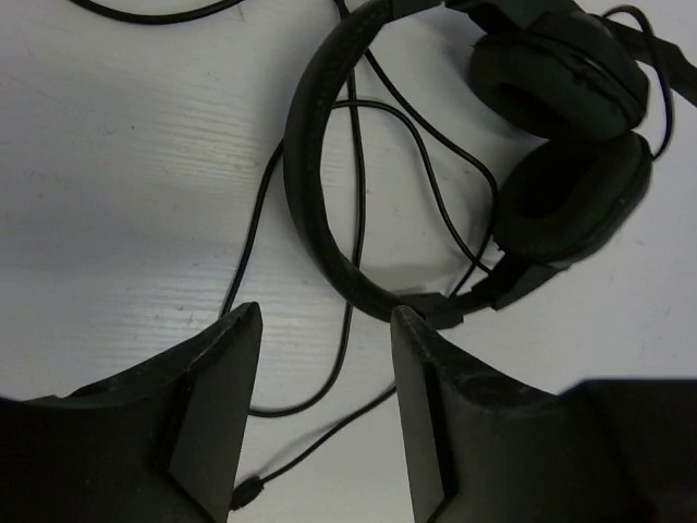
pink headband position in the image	Can't see any pink headband
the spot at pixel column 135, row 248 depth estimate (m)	0.189
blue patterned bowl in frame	No
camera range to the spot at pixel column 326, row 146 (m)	0.215
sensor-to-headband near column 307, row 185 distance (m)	0.185
